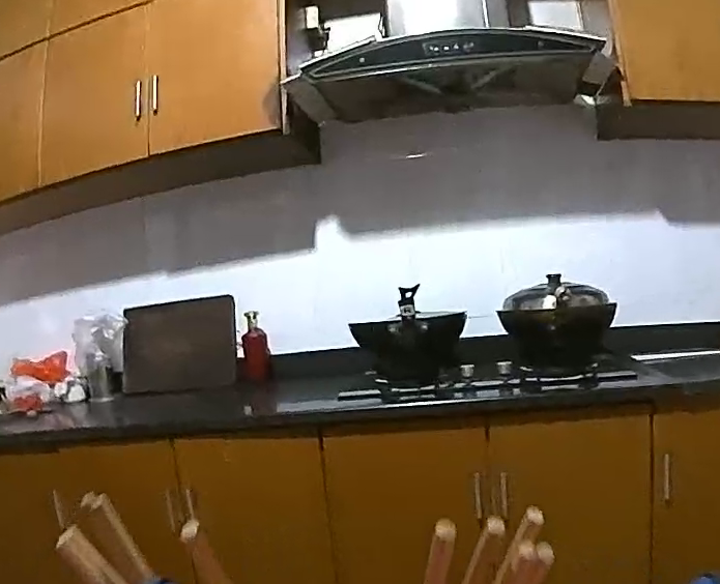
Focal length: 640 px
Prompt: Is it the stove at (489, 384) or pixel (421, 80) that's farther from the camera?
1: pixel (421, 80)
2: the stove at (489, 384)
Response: 1

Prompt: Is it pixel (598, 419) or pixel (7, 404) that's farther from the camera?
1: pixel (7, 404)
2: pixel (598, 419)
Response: 1

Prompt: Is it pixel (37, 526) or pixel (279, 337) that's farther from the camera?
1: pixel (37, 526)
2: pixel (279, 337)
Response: 2

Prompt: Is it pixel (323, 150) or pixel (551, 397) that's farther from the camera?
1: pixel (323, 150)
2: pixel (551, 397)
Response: 1

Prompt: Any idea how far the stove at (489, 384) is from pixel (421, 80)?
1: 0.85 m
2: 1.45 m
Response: 1

